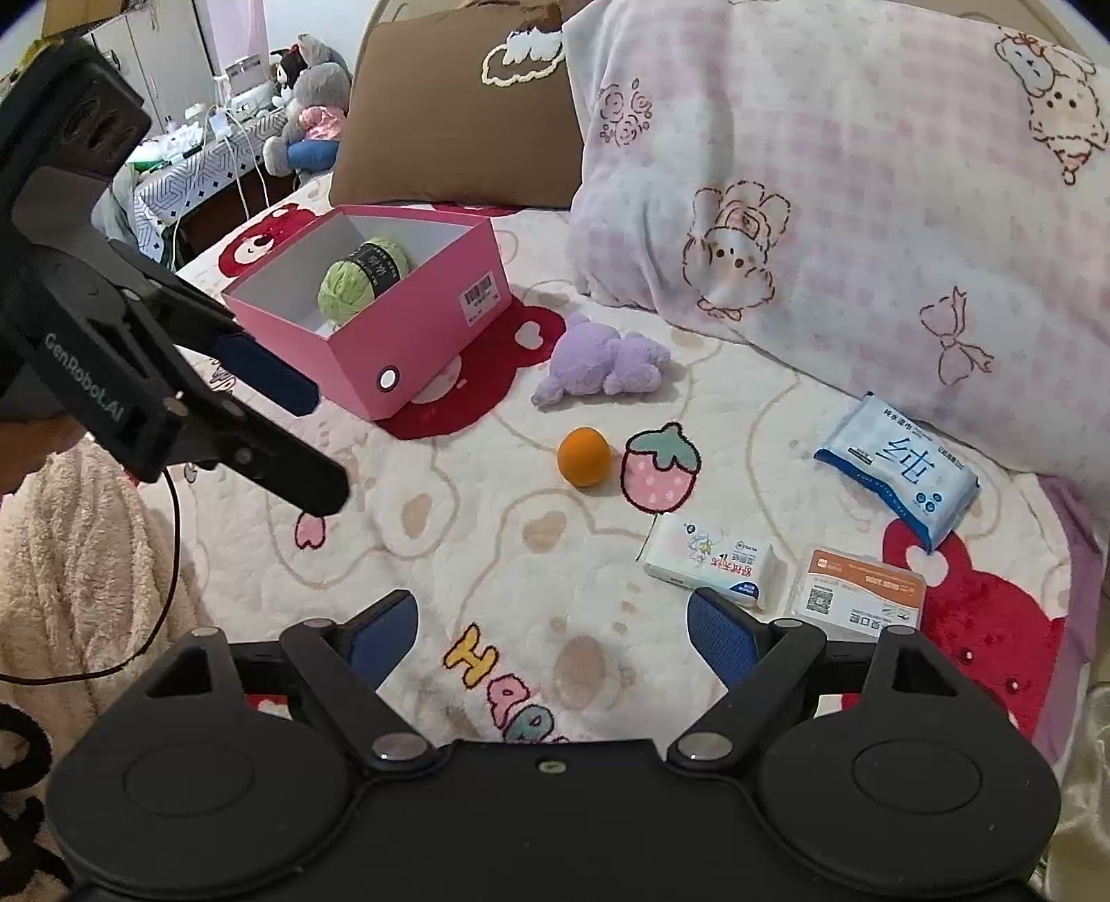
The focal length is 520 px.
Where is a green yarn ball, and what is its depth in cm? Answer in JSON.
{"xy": [356, 279], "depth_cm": 52.7}
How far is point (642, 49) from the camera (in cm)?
36.5
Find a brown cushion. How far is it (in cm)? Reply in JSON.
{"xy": [429, 132], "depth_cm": 62.8}
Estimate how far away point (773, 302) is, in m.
0.396
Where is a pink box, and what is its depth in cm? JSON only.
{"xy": [379, 361], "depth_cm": 42.7}
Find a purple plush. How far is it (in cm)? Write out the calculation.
Pixel: (591, 358)
Endpoints: (552, 356), (647, 392)
Size in pixels = √((647 - 552)² + (392 - 356)²) = 102 px
Real size ≈ 9.0 cm
Depth = focal length × real size / size in pixels = 520 × 9.0 / 102 = 45.9 cm
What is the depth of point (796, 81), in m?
0.304
